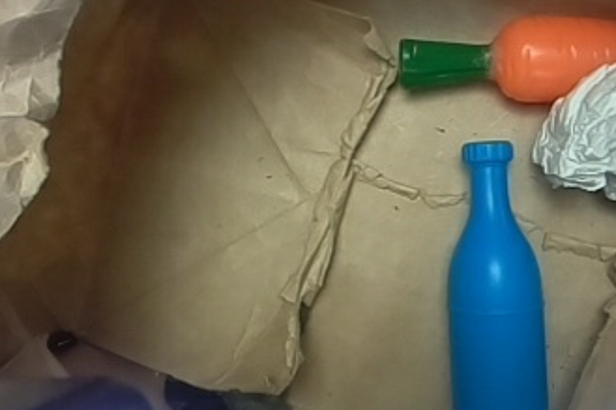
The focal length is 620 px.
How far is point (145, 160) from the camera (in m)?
0.235
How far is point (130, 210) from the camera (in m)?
0.236
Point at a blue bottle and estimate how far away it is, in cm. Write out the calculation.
Location: (495, 292)
Endpoints: (450, 309), (542, 304)
Size in the image = sqrt((542 - 450)**2 + (309 - 304)**2) = 92 px
Real size ~ 3.1 cm
Depth = focal length * real size / size in the image = 620 * 3.1 / 92 = 20.9 cm
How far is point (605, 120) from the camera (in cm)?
17.5
